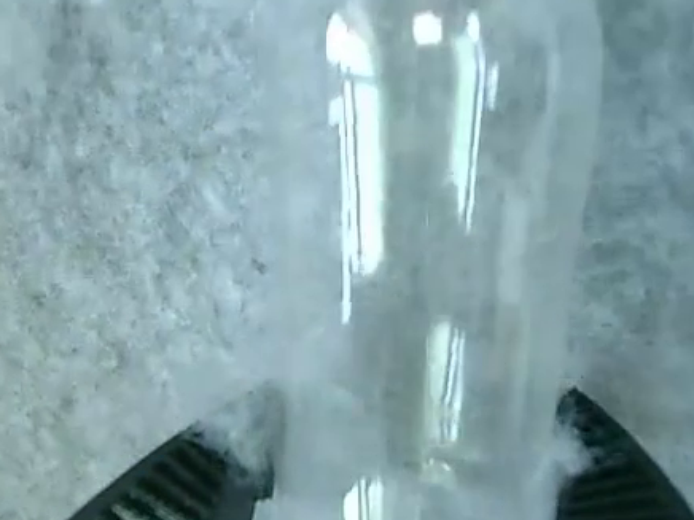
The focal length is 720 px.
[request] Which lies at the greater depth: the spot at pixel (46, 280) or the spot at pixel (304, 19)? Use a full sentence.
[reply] Measured from the camera, the farther of the spot at pixel (46, 280) and the spot at pixel (304, 19) is the spot at pixel (46, 280).
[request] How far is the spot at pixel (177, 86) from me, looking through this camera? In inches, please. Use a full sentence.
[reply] From the viewpoint of this photo, the spot at pixel (177, 86) is 5.0 in away.
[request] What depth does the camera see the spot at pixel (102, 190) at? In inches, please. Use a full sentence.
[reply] The estimated depth of the spot at pixel (102, 190) from the camera is 5.5 in.
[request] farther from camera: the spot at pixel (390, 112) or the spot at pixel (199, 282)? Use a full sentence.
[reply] Of the spot at pixel (390, 112) and the spot at pixel (199, 282), the more remote from the camera is the spot at pixel (199, 282).
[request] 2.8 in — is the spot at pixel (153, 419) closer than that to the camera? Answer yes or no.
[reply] No
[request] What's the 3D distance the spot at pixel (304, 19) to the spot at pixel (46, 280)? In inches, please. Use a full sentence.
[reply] The spot at pixel (304, 19) and the spot at pixel (46, 280) sit about 3.2 in from each other.
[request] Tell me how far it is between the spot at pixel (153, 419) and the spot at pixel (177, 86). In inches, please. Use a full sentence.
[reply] The 3D distance between the spot at pixel (153, 419) and the spot at pixel (177, 86) comes to 2.8 in.
